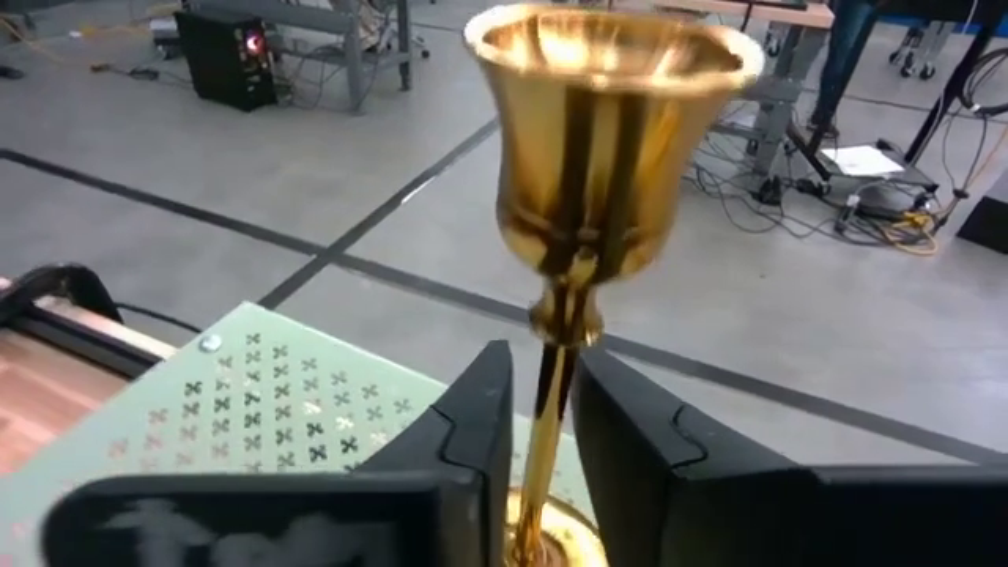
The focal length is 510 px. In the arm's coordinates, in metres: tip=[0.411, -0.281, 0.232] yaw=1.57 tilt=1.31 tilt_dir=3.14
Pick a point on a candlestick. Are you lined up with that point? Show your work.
Candlestick: pixel (607, 142)
Spot straight below the gripper: (551, 369)
Gap right in the picture ≈ 0.002 m
Gap up in the picture ≈ -0.017 m (measured in the arm's xy plane; from this camera angle, the point appears above the landing spot)
Picture right, in the arm's axes = (cos(yaw), sin(yaw)) = (cos(1.57), sin(1.57)) = (0.001, 1.000)
Picture up, in the arm's axes = (-sin(yaw), cos(yaw)) = (-1.000, 0.001)
Move = gap right × picture right + gap up × picture up = 0.002 × (0.001, 1.000) + (-0.017) × (-1.000, 0.001) = (0.017, 0.002) m
Goal = tip + move = (0.411, -0.281) + (0.017, 0.002) = (0.428, -0.279) m
Distance to move = √(0.017² + 0.002²) = 0.017 m
Lined up (within 0.02 m)? 0.017 < 0.02, so yes
